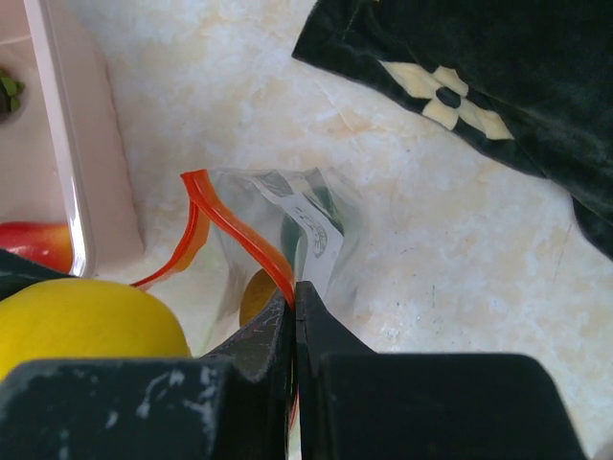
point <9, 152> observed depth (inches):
16.5
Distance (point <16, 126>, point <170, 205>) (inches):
7.9
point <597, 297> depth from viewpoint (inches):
15.6
